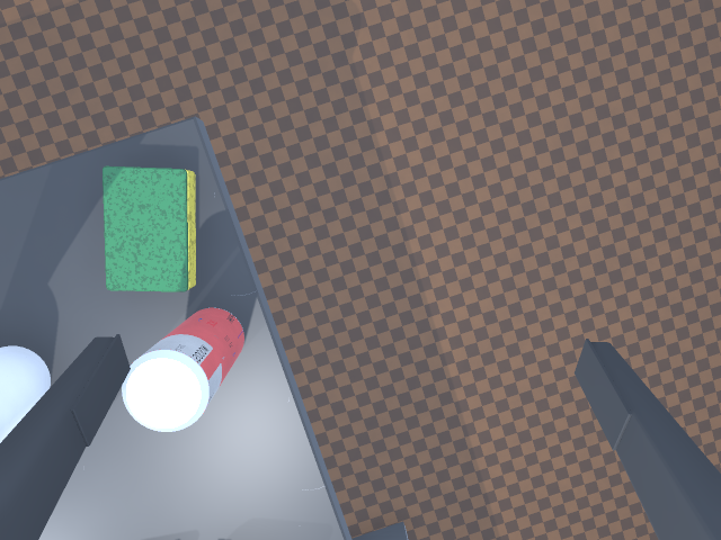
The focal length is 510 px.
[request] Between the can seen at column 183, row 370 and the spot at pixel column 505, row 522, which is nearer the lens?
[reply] the can seen at column 183, row 370
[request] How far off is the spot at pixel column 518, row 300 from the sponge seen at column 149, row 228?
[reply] around 92.8 centimeters
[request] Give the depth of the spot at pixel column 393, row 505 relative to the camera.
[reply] around 120.4 centimeters
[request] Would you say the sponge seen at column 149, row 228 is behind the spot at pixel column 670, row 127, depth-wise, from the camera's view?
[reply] no
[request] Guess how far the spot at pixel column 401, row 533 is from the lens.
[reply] around 117.0 centimeters
